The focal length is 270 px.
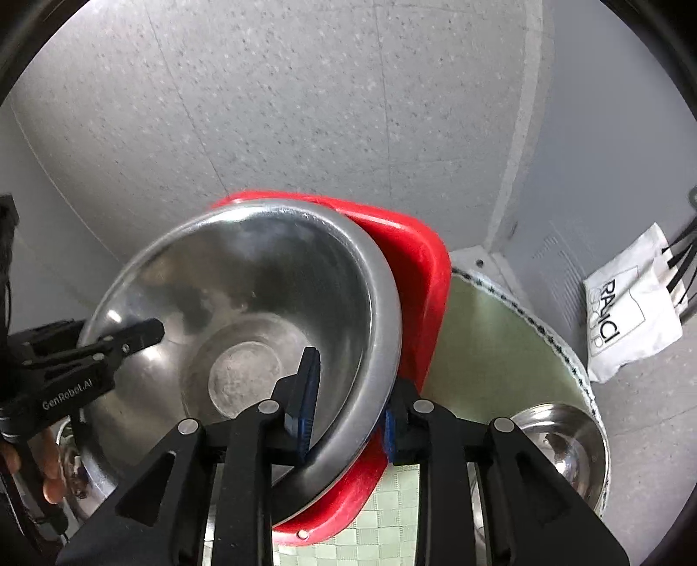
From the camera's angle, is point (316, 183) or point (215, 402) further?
point (316, 183)

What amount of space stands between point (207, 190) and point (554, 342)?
1015 millimetres

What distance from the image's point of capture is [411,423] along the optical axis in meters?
0.075

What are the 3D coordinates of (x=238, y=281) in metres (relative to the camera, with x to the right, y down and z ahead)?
(-0.080, -0.006, 0.193)

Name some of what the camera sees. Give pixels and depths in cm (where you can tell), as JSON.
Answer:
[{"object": "white printed bag", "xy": [627, 305]}, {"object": "round green-clothed table", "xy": [492, 348], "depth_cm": 19.1}, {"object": "smaller steel bowl", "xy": [562, 449]}, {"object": "large steel bowl", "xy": [244, 279], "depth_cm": 19.3}, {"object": "red plastic tub", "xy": [418, 279], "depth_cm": 15.7}]

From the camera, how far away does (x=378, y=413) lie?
0.267 ft

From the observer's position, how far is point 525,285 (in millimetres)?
1102

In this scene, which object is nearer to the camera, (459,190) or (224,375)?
(224,375)

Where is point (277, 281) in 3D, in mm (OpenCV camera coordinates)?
(-48, -6, 187)

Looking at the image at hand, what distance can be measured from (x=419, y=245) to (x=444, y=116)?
85.5cm

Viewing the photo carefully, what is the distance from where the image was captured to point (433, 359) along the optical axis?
0.643 feet

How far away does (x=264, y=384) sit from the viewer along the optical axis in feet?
0.572

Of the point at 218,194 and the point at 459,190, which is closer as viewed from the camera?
the point at 218,194

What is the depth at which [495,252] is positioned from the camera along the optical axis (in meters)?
1.307

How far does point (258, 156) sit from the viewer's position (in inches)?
30.51

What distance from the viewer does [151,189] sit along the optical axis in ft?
2.416

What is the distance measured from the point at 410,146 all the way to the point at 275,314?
2.849ft

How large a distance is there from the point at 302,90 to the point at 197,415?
0.806 m
